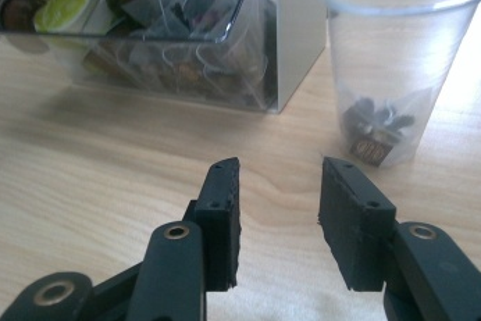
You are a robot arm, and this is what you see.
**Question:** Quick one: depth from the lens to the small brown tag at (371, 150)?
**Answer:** about 179 mm

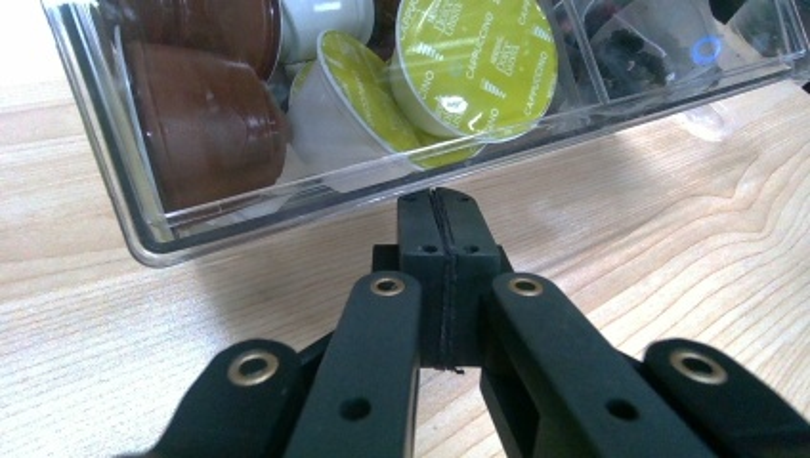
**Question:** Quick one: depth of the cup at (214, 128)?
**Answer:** about 95 mm

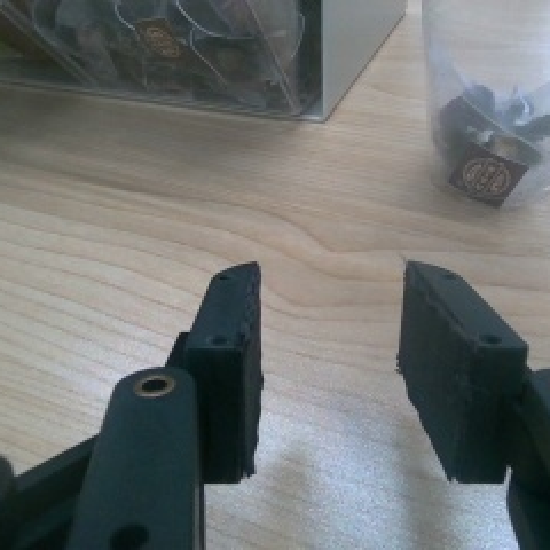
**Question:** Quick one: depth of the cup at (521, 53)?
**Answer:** about 134 mm

